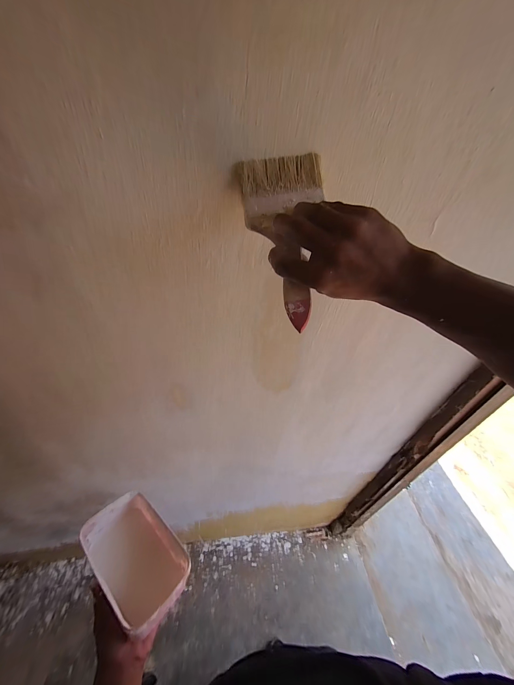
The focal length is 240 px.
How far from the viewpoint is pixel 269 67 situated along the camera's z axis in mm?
231

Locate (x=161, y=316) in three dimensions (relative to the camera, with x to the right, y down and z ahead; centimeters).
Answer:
(-15.3, -4.2, 38.6)

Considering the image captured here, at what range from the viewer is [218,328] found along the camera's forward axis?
41.4cm

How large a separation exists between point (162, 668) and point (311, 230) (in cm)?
150.3

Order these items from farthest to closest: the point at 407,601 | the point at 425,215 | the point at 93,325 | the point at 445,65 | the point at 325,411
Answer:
the point at 407,601
the point at 325,411
the point at 93,325
the point at 425,215
the point at 445,65

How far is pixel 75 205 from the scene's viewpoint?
11.13 inches

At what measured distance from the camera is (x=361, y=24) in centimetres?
21.8

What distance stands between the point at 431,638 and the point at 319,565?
1.654 feet

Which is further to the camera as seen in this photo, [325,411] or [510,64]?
[325,411]

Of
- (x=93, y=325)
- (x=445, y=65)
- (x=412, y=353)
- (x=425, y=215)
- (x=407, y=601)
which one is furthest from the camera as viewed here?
(x=407, y=601)

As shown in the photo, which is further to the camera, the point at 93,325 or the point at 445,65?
the point at 93,325

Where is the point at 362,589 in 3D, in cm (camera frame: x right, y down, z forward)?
(48.3, 113.3, 110.7)

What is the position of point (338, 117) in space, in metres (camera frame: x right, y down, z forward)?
(0.087, -0.240, 0.258)

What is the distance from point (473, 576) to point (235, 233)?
199.5cm

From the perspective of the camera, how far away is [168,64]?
22.1 centimetres

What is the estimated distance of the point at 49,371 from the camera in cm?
44.2

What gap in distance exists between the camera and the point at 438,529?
139.5cm

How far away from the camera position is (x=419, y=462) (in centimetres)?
77.6

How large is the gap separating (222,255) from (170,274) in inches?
3.11

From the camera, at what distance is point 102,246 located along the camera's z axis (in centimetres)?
31.3

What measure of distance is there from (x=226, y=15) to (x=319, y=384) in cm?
52.7

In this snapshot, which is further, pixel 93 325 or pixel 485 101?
pixel 93 325

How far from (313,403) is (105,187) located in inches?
21.10
